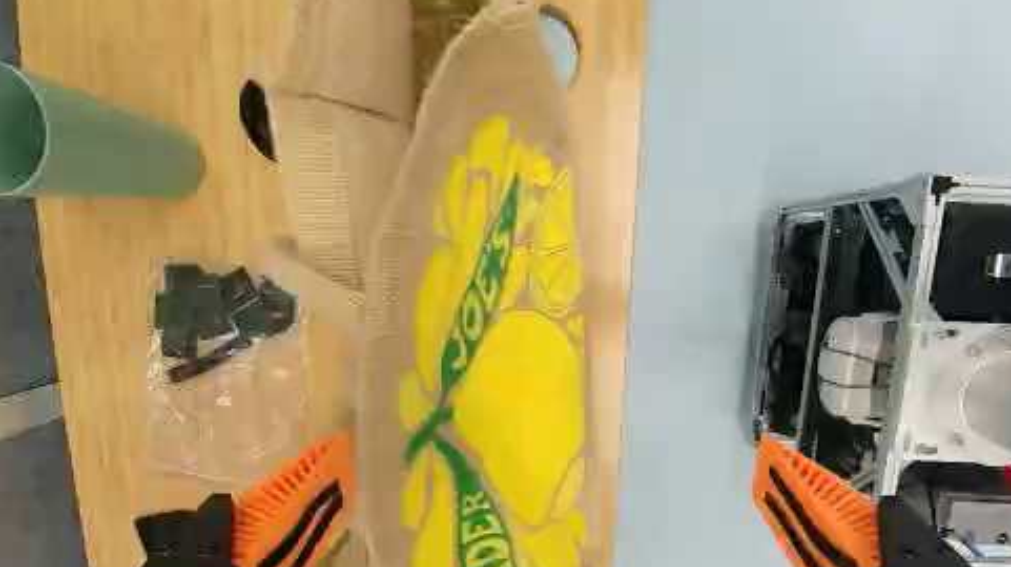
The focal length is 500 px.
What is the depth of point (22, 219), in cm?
50.2
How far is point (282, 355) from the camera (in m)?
0.51
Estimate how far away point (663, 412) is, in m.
1.22
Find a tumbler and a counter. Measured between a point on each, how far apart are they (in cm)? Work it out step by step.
Tumbler: at (114, 143), depth ≈ 37.1 cm
Counter: at (148, 9), depth ≈ 45.3 cm
Difference across the image ≈ 16.4 cm
Depth difference = 45.3 - 37.1 = 8.2 cm
Total distance = √(difference across the image² + depth difference²) = √(16.4² + 8.2²) = 18.3 cm
